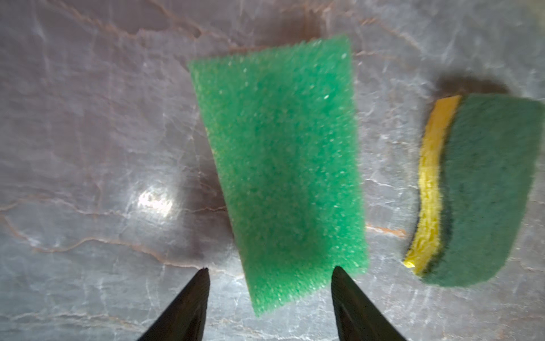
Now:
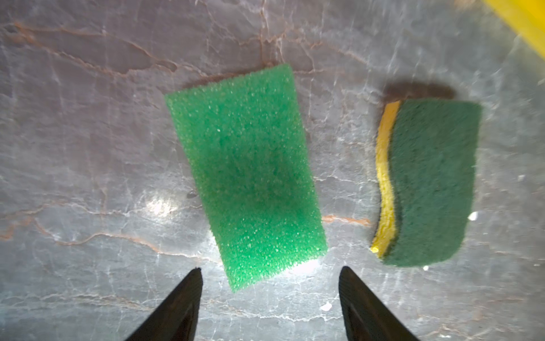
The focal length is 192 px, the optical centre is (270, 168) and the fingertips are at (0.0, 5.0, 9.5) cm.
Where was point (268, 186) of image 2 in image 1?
[309, 189]
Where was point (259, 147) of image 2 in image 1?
[303, 140]
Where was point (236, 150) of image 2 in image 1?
[274, 142]
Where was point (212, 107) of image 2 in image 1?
[249, 84]
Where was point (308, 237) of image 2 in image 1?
[348, 252]
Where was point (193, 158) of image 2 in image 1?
[220, 149]
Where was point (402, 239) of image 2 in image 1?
[449, 255]
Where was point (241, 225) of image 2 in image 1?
[272, 235]
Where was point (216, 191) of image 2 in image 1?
[246, 192]
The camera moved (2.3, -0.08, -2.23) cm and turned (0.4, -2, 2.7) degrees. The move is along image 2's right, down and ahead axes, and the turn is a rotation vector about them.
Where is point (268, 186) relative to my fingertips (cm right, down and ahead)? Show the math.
Same point in image 1: (309, 189)
Lens distortion: small
Corrected for the turn = (309, 189) rotated by (-0.4, 2, -2.7) degrees = (317, 188)
Shift in x = 317 - 268 = 49 px
Pixels from centre = 317 - 270 = 47 px
Depth = (focal length * move right - pixels from centre * move ahead) / shift = (192 * 2.3 - 47 * (-2.23)) / 49 = (441.6 - (-104.81)) / 49 = 546.41 / 49 = 11.2 cm
Right of the camera = (x - centre x) * depth / focal length = (268 - 270) * 11.2 / 192 = -0.1 cm
Down from the camera = (y - centre y) * depth / focal length = (186 - 168) * 11.2 / 192 = 1.1 cm
From the fingertips = (right, down, depth) - fingertips = (-0.1, 1.1, 11.2) - (0.0, 5.0, 9.5) = (-0.1, -3.9, 1.7) cm
Between the fingers? no
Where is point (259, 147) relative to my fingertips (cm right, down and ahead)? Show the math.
Same point in image 1: (303, 140)
Lens distortion: small
Corrected for the turn = (303, 140) rotated by (-0.4, 2, -2.7) degrees = (309, 139)
Shift in x = 309 - 259 = 50 px
Pixels from centre = 309 - 270 = 39 px
Depth = (focal length * move right - pixels from centre * move ahead) / shift = (192 * 2.3 - 39 * (-2.23)) / 50 = (441.6 - (-86.97)) / 50 = 528.57 / 50 = 10.6 cm
Right of the camera = (x - centre x) * depth / focal length = (259 - 270) * 10.6 / 192 = -0.6 cm
Down from the camera = (y - centre y) * depth / focal length = (147 - 168) * 10.6 / 192 = -1.2 cm
From the fingertips = (right, down, depth) - fingertips = (-0.6, -1.2, 10.6) - (0.0, 5.0, 9.5) = (-0.6, -6.2, 1.1) cm
Between the fingers? no
